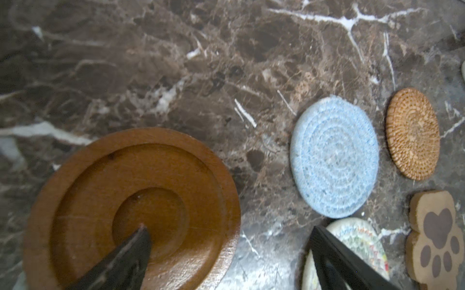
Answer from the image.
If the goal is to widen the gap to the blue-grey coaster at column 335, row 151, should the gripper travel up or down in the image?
Down
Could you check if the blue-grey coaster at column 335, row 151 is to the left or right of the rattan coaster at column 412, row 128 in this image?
Left
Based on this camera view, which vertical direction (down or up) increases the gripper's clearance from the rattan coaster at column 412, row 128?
Down
